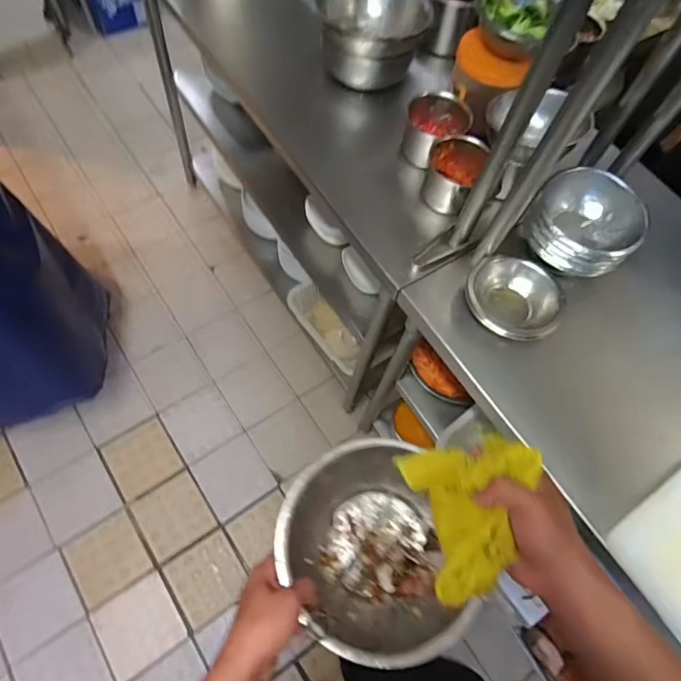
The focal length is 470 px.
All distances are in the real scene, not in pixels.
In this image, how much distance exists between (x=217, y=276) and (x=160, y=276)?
214mm

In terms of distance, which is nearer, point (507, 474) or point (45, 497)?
point (507, 474)

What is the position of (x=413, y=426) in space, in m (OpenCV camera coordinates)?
(0.191, 0.225, 1.234)

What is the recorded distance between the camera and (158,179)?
188.9 cm

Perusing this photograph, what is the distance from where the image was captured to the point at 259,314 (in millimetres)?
1645

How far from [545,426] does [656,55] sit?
0.583m

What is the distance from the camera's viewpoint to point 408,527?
60.4 cm

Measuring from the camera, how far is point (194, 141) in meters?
1.946

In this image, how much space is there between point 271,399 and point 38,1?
6.175 feet

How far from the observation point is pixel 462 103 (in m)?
0.886

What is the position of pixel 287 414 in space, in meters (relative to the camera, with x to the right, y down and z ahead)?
(-0.175, 0.244, 1.540)

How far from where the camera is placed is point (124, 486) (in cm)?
141.2

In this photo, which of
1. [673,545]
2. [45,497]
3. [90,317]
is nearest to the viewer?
[673,545]

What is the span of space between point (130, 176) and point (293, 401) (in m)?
1.145

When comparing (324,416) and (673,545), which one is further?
(324,416)

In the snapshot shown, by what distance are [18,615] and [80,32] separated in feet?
7.904

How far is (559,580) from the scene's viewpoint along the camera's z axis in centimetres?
38.7

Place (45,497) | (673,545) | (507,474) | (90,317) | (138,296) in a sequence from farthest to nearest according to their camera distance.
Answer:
(138,296), (45,497), (90,317), (673,545), (507,474)

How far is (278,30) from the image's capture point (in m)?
1.289

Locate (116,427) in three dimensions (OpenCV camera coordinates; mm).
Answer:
(-703, 273, 1467)

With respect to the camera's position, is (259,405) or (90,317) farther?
(259,405)

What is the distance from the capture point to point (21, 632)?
4.122ft

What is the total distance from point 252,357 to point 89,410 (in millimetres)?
538
